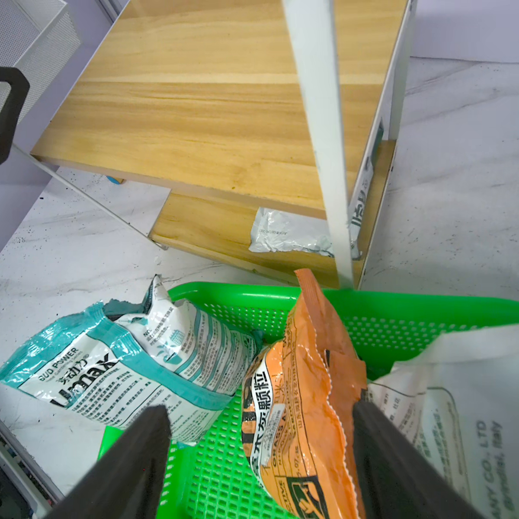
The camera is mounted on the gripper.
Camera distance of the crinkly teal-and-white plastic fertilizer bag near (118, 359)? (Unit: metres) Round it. 0.20 m.
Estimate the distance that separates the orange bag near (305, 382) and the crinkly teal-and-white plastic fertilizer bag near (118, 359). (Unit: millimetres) 127 mm.
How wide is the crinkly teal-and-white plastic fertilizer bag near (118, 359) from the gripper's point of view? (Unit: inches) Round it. 6 in.
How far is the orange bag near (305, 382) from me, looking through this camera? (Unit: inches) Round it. 7 in.
